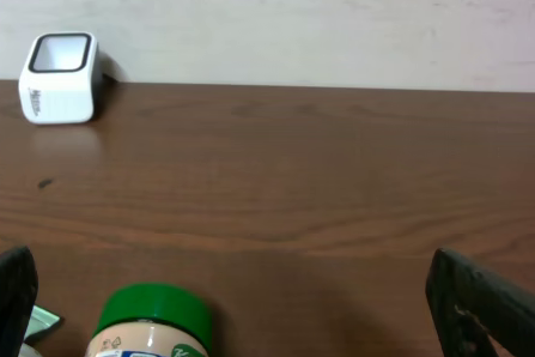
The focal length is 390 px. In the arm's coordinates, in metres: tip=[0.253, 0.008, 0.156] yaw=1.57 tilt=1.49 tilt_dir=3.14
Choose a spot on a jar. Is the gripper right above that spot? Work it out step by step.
Jar: at (154, 326)
Going straight down, the gripper lands: below the picture
Error right in the picture ≈ -0.039 m
Error up in the picture ≈ 0.058 m
Picture right, in the arm's axes = (cos(yaw), sin(yaw)) = (cos(1.57), sin(1.57)) = (0.001, 1.000)
Picture up, in the arm's axes = (-sin(yaw), cos(yaw)) = (-1.000, 0.001)
Move = error right × picture right + error up × picture up = -0.039 × (0.001, 1.000) + 0.058 × (-1.000, 0.001) = (-0.058, -0.039) m
Target = tip + move = (0.253, 0.008) + (-0.058, -0.039) = (0.195, -0.031) m
Length of the move = √((-0.058)² + (-0.039)²) = 0.070 m
Lined up (within 0.02 m)? 0.070 ≥ 0.02, so no
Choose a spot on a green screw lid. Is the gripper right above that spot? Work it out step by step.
Green screw lid: at (157, 302)
Going straight down, the gripper lands: below the picture
Error right in the picture ≈ -0.040 m
Error up in the picture ≈ 0.071 m
Picture right, in the arm's axes = (cos(yaw), sin(yaw)) = (cos(1.57), sin(1.57)) = (0.001, 1.000)
Picture up, in the arm's axes = (-sin(yaw), cos(yaw)) = (-1.000, 0.001)
Move = error right × picture right + error up × picture up = -0.040 × (0.001, 1.000) + 0.071 × (-1.000, 0.001) = (-0.071, -0.040) m
Target = tip + move = (0.253, 0.008) + (-0.071, -0.040) = (0.182, -0.032) m
Length of the move = √((-0.071)² + (-0.040)²) = 0.081 m
Lined up (within 0.02 m)? 0.081 ≥ 0.02, so no
